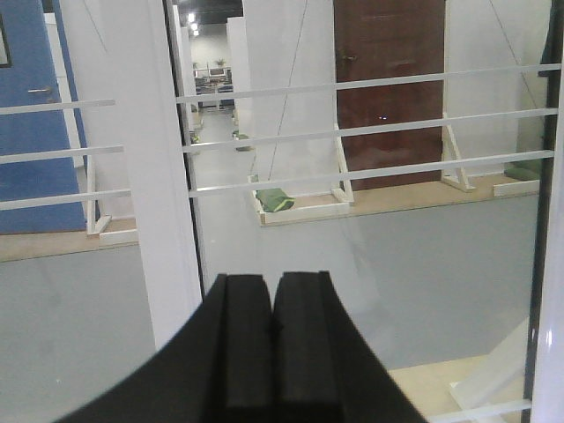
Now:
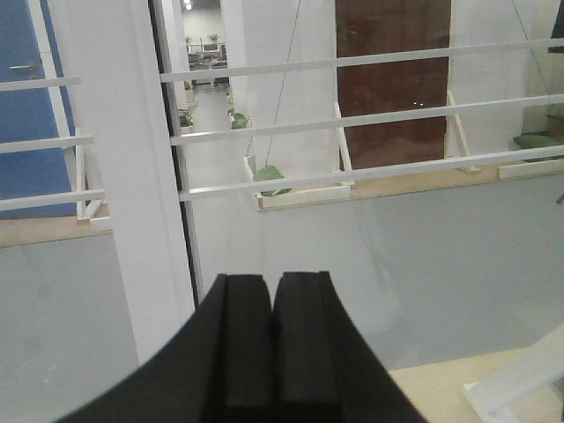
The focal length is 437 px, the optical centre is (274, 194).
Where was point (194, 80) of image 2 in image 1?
[200, 102]
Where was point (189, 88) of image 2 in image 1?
[196, 110]
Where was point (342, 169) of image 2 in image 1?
[342, 187]
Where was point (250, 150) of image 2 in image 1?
[253, 169]
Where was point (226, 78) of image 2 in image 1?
[232, 101]
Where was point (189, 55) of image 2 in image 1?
[196, 80]
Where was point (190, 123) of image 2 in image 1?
[197, 143]
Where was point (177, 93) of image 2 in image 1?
[185, 115]
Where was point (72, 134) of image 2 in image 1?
[86, 152]
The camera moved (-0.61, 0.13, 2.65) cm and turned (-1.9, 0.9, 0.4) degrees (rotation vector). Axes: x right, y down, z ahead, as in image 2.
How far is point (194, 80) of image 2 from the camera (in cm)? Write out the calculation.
In image 1: (200, 102)
Lens distortion: small
Corrected for the turn = (200, 102) rotated by (1.9, -0.9, -0.4) degrees = (192, 87)
Parallax in y = 87 − 80 = 7 px, too small to triangulate
Estimated depth ≈ 50.0 cm
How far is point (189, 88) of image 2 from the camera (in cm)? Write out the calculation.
In image 1: (196, 110)
Lens distortion: small
Corrected for the turn = (196, 110) rotated by (1.9, -0.9, -0.4) degrees = (188, 95)
Parallax in y = 95 − 88 = 7 px, too small to triangulate
Estimated depth ≈ 49.8 cm
